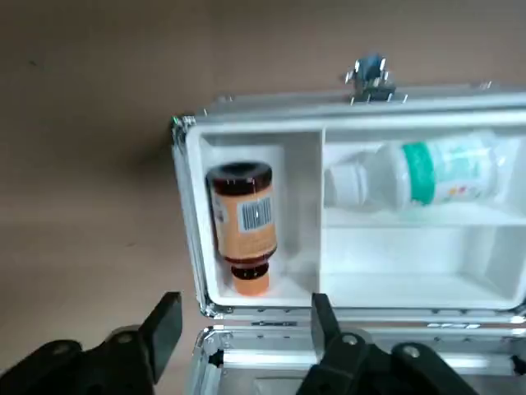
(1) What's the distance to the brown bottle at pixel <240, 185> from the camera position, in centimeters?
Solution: About 20.8 centimeters from the camera.
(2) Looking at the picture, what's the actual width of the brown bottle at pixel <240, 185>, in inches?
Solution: It's about 1.7 inches across.
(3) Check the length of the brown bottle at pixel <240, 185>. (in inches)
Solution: Maybe 4.1 inches.
